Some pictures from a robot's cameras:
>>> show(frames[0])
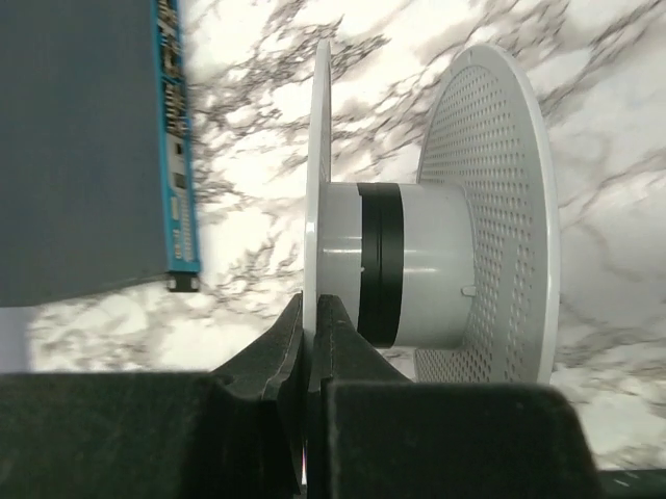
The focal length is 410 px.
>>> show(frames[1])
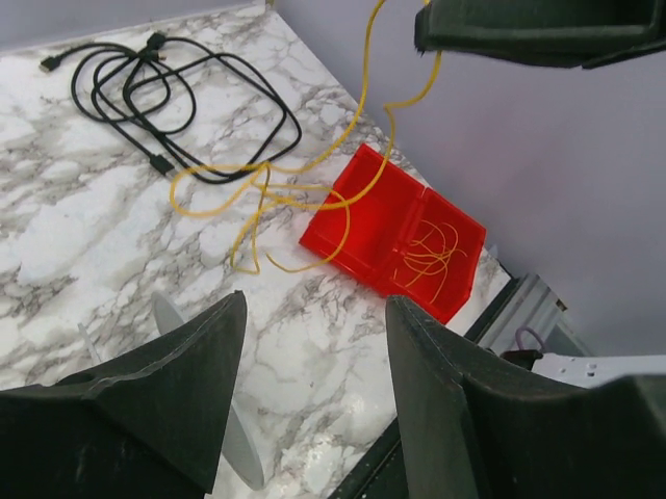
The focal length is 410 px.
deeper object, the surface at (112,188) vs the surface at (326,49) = The surface at (326,49).
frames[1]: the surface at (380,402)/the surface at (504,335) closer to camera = The surface at (380,402).
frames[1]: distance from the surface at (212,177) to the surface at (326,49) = 15.9 inches.
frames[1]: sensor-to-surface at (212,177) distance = 23.0 inches.
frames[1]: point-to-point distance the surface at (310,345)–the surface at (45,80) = 20.1 inches.
